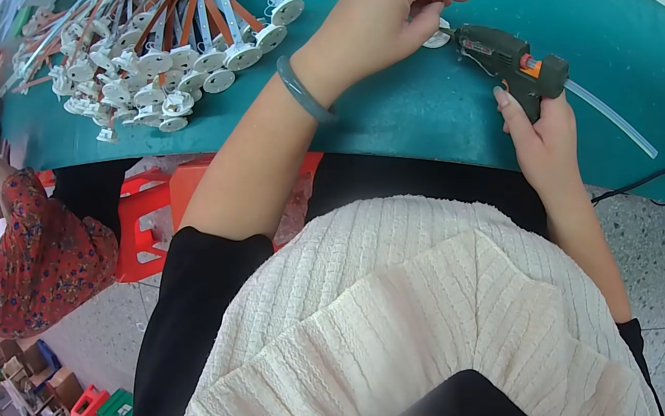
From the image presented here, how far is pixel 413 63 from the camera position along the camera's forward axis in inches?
12.04

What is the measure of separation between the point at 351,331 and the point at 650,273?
1.439 metres

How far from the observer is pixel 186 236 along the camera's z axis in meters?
0.261

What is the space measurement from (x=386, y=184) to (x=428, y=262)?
270 millimetres

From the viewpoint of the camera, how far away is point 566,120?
21.0 cm

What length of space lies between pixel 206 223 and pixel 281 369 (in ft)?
0.510

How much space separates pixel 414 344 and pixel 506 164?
247 mm

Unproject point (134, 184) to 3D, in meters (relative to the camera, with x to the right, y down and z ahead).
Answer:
(-0.864, -0.126, 1.175)

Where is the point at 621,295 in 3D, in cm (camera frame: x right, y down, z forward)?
(30.9, 8.7, 22.4)

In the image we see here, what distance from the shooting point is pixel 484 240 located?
7.72 inches

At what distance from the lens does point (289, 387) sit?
13.8 centimetres

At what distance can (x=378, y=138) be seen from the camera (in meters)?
0.331

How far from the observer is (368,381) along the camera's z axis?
0.141 meters

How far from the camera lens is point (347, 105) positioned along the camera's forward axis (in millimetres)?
332

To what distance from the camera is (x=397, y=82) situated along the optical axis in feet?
1.032

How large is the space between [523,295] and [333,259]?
0.123 metres

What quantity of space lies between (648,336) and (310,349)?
5.262ft

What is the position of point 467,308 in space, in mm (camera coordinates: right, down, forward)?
(79, 59, 168)
